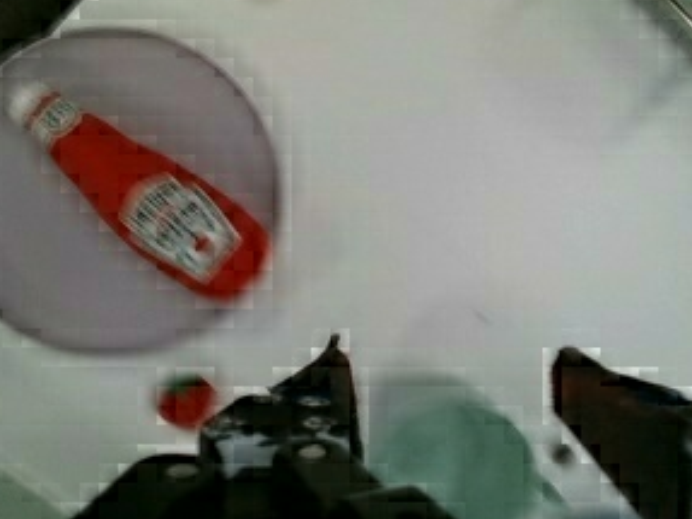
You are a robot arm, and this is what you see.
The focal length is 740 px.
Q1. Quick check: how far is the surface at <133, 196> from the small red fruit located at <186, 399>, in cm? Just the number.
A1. 16.6

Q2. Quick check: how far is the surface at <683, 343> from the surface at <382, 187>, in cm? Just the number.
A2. 26.9

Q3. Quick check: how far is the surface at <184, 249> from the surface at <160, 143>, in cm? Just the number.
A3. 8.5

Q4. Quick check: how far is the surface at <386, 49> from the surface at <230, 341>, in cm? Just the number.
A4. 25.8

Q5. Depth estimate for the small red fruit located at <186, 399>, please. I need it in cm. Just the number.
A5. 58.2

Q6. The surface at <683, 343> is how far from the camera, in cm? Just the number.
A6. 60.7

